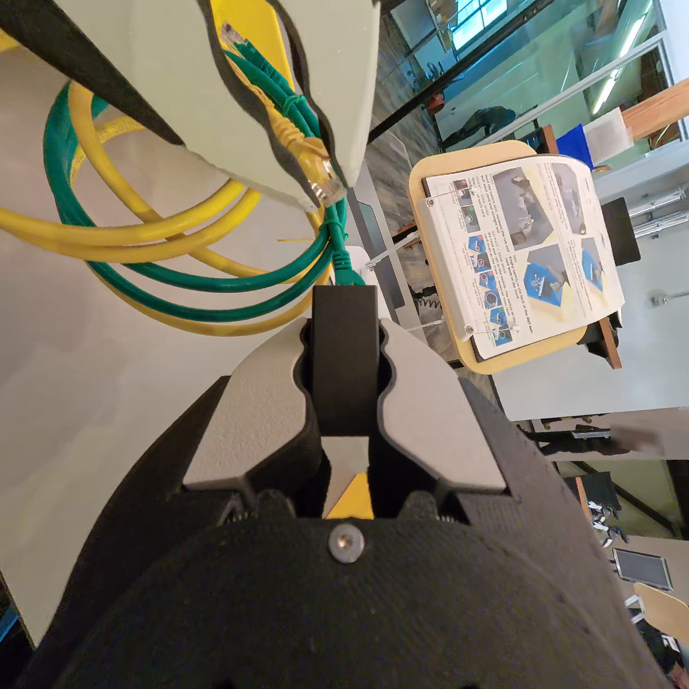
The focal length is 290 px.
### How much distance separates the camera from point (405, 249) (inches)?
115.7 inches

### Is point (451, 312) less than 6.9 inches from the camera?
no

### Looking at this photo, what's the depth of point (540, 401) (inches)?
169.0 inches

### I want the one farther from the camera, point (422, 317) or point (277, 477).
point (422, 317)

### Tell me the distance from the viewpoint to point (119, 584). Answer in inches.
1.9 inches

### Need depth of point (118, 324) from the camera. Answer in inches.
9.0 inches

